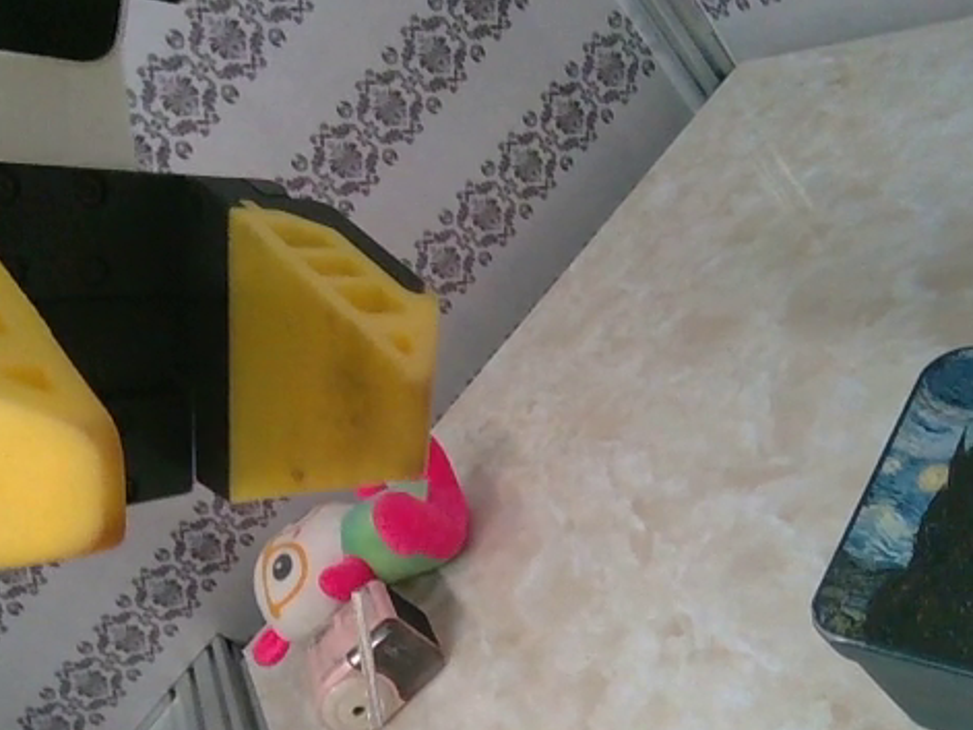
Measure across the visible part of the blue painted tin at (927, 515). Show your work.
True span ≈ 13.8 cm
Endpoints: (927, 365), (927, 728)
Span in the image = 728 - 365 = 363 px
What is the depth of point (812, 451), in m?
0.423
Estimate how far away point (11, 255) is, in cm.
14.6
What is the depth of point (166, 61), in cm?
64.4
